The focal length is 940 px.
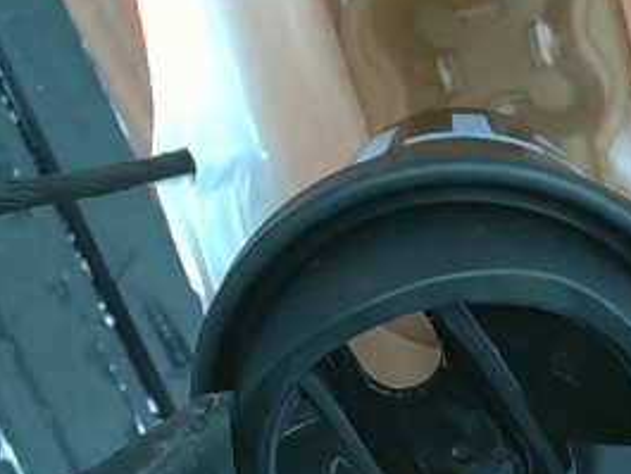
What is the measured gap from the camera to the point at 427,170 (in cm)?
13.7

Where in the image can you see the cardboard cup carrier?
(489, 39)

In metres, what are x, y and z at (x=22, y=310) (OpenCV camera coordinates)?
(-0.121, 0.032, 0.417)

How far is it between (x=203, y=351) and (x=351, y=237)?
29 millimetres

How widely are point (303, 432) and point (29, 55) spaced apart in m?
0.32

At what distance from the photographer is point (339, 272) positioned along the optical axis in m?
0.14

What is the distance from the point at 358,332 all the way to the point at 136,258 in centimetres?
30.5

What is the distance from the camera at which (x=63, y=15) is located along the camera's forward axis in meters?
0.41

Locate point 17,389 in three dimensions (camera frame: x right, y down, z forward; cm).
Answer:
(-12.4, 6.5, 41.7)

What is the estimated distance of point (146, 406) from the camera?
1.394ft

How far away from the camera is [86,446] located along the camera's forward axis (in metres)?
0.42

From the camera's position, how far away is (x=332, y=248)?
0.14m

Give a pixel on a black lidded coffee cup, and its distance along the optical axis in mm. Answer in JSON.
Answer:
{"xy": [465, 394], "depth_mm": 138}

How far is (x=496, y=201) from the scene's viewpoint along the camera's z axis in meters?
0.14

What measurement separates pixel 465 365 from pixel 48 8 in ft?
1.07

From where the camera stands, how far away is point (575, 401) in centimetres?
13.4
